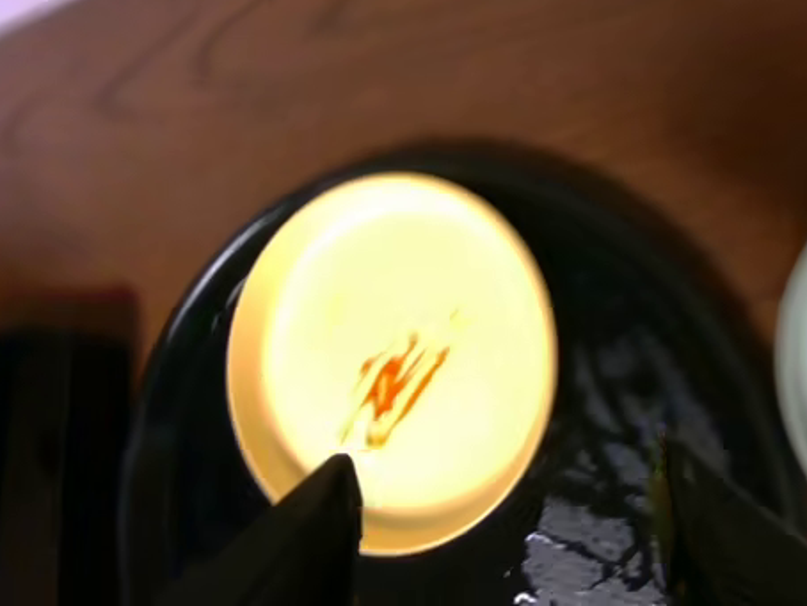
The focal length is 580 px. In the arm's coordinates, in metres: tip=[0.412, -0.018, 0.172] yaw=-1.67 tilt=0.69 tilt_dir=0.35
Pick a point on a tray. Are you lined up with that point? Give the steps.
Tray: at (630, 413)
Where the gripper would land if lowered straight down: (628, 429)
Gap right in the picture ~ 0.001 m
Gap up in the picture ~ 0.008 m
Picture right, in the arm's axes = (cos(yaw), sin(yaw)) = (cos(-1.67), sin(-1.67)) = (-0.099, -0.995)
Picture up, in the arm's axes = (-sin(yaw), cos(yaw)) = (0.995, -0.099)
Move = gap right * picture right + gap up * picture up = 0.001 * (-0.099, -0.995) + 0.008 * (0.995, -0.099) = (0.008, -0.002) m
Target = tip + move = (0.412, -0.018) + (0.008, -0.002) = (0.420, -0.020) m
Distance to move = sqrt(0.008**2 + (-0.002)**2) = 0.008 m
Lined up (within 0.02 m)? 0.008 < 0.02, so yes
